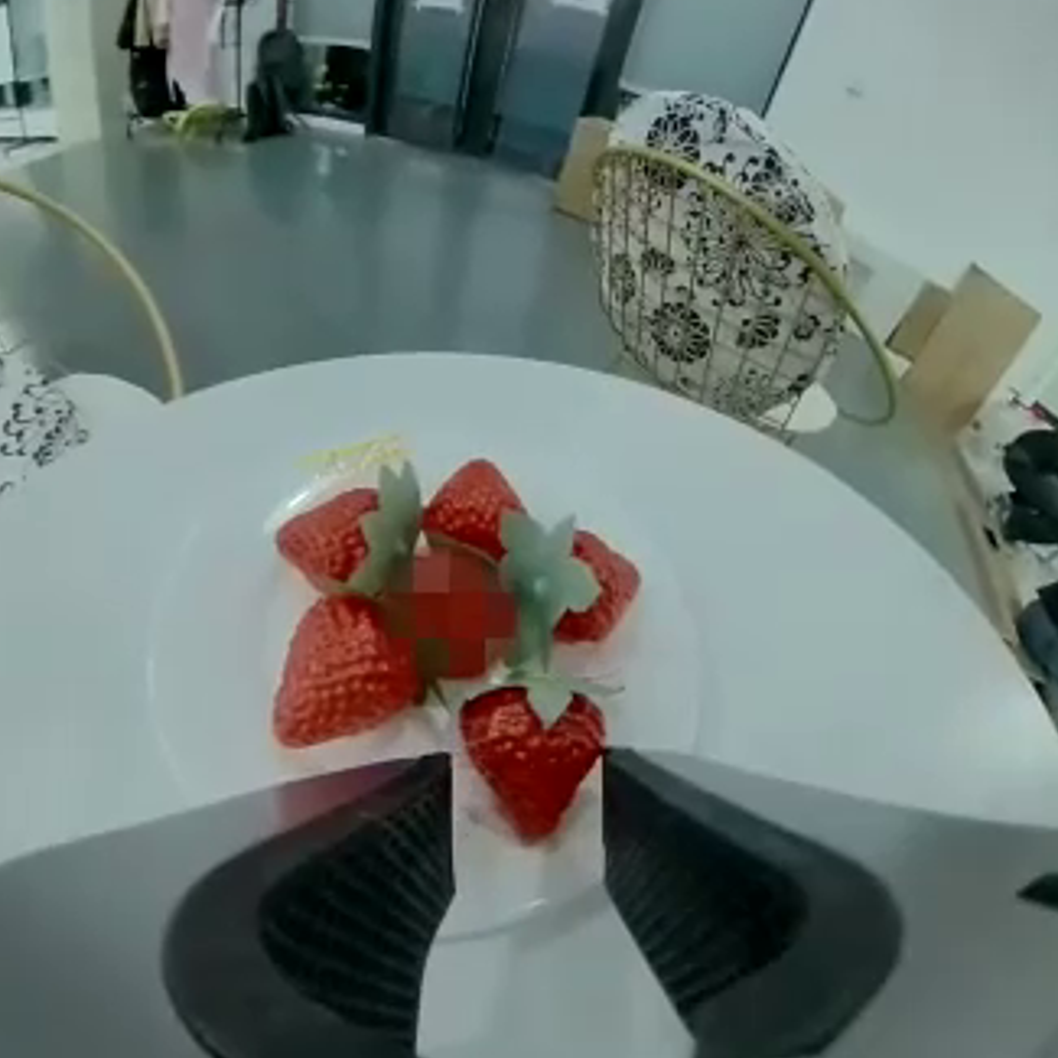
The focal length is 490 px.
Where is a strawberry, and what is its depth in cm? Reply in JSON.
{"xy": [529, 747], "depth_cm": 9.6}
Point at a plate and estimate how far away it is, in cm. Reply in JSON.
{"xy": [203, 708], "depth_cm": 10.5}
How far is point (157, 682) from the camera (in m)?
0.107
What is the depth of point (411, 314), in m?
1.643
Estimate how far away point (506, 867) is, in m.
0.097
